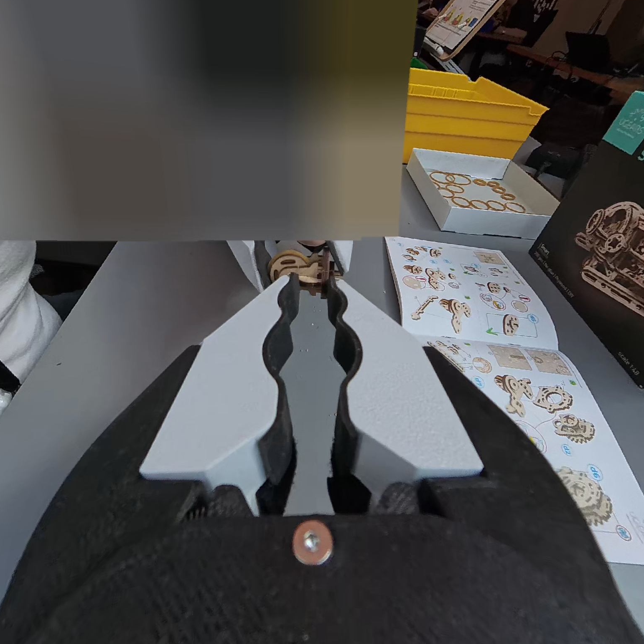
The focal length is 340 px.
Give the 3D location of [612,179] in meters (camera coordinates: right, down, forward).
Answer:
(0.264, -0.131, 0.304)

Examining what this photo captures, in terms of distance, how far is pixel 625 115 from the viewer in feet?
0.96

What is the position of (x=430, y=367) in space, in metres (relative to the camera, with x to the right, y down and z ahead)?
(0.028, 0.012, 0.088)

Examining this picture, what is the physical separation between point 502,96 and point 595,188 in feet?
1.32

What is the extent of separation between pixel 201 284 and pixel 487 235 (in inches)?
14.04

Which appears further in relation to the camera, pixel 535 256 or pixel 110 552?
pixel 535 256

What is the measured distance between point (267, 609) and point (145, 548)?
2.0 centimetres

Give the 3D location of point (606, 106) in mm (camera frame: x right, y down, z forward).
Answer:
(1651, -1259, 1925)

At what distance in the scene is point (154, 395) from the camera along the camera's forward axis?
8.0 centimetres

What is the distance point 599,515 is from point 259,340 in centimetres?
24.3

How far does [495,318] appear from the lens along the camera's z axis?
30.6 cm

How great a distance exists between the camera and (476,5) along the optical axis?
981mm

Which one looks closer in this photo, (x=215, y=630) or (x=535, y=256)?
(x=215, y=630)

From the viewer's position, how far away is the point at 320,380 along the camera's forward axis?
247 millimetres

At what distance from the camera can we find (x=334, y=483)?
0.659 ft

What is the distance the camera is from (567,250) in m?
0.35

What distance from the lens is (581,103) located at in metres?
2.12

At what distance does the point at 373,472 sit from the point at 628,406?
1.002 feet

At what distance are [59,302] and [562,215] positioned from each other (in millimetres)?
597

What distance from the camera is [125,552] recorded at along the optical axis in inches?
1.99

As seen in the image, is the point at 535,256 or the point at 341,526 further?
the point at 535,256
